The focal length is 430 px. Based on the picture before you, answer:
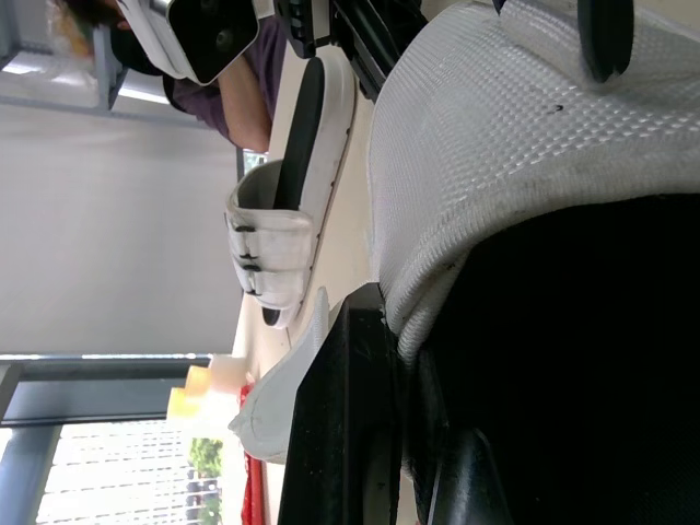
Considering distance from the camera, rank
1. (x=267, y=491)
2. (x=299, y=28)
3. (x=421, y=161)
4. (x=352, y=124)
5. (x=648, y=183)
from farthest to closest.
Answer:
(x=267, y=491) > (x=352, y=124) > (x=299, y=28) > (x=421, y=161) > (x=648, y=183)

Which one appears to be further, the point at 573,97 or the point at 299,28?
the point at 299,28

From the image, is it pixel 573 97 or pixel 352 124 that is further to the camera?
pixel 352 124

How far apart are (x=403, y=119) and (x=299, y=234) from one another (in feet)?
0.671

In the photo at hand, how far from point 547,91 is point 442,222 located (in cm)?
2.4

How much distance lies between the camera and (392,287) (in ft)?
0.239

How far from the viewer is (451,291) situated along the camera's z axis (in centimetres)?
7.1

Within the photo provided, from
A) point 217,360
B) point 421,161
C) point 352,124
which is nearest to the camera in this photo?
point 421,161

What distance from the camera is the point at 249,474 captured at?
455mm

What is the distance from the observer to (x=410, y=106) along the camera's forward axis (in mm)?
95

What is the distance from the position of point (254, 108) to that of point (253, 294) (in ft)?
2.255

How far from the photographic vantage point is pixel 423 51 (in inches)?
3.77

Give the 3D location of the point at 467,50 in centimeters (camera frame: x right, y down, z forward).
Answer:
(2.2, -4.0, 8.1)

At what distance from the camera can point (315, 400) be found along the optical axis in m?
0.061

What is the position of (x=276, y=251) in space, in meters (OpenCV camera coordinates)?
(-0.051, -0.009, 0.301)

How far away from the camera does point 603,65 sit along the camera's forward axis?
2.26 inches

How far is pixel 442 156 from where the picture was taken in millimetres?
72

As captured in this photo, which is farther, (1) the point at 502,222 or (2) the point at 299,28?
(2) the point at 299,28

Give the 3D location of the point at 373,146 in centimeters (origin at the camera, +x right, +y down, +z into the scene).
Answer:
(0.6, -3.1, 11.6)

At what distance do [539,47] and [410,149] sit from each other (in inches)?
1.21

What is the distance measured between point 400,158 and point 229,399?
21.09 inches

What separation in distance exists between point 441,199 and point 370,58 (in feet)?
0.391

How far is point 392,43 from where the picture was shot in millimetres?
154
